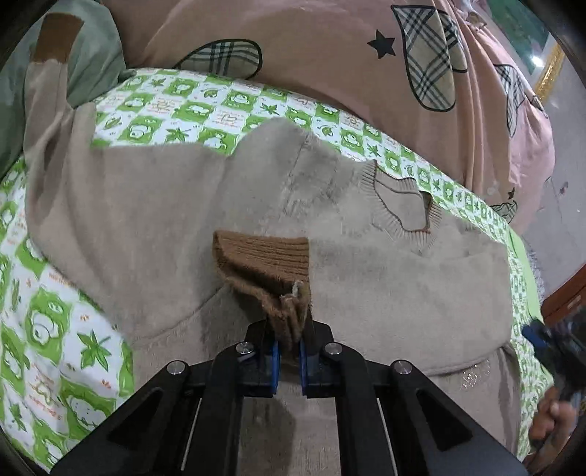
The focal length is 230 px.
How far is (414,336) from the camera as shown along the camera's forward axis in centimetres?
16.7

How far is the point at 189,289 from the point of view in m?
0.124

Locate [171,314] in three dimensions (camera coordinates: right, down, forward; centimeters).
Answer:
(-6.6, 3.9, 11.2)

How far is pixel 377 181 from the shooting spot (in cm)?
25.9

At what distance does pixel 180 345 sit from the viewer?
0.342ft

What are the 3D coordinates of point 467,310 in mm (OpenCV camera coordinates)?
(229, 82, 212)

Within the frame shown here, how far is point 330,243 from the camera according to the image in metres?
0.181

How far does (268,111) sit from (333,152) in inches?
4.65

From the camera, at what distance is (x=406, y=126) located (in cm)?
31.4

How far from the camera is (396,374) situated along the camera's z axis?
62mm

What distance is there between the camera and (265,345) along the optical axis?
0.275 ft

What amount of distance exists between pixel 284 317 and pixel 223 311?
0.174 ft

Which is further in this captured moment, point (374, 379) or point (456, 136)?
point (456, 136)

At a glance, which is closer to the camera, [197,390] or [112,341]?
[197,390]

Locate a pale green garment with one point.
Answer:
(95, 51)

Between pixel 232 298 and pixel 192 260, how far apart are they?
0.115 feet

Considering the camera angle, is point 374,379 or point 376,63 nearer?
point 374,379

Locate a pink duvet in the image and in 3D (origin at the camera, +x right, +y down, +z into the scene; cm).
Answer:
[330, 62], at (5.8, -25.5, 23.5)

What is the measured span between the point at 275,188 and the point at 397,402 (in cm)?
14.8
